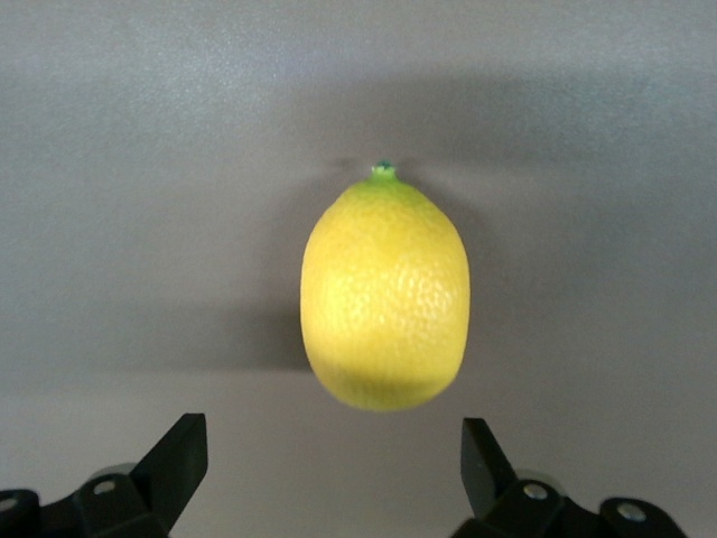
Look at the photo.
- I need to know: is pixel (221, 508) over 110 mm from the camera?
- yes
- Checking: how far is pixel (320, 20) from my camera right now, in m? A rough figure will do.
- Maybe 0.16 m.
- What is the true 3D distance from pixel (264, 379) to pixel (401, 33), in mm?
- Looks like 164 mm.
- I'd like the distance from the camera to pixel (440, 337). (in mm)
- The depth is 143 mm.
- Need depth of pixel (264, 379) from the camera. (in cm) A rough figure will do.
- 21 cm.
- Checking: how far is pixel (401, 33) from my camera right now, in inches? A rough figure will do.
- Maybe 6 in.
